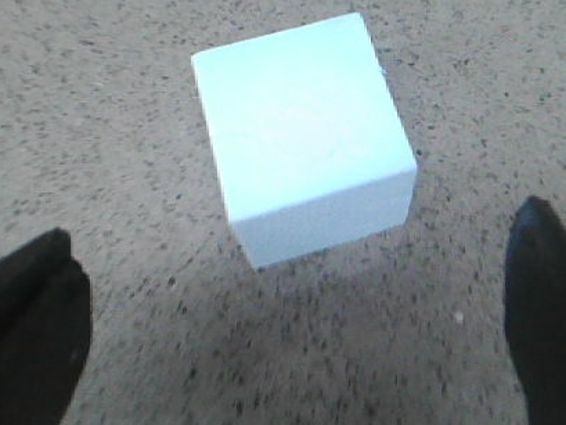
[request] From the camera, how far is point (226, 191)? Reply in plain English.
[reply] Seen from the camera, point (226, 191) lies at a depth of 20.4 cm.
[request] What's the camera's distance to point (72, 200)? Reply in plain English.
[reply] Measured from the camera, point (72, 200) is 27.1 cm away.
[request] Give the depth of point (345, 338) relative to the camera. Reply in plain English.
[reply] The camera sees point (345, 338) at a depth of 24.5 cm.
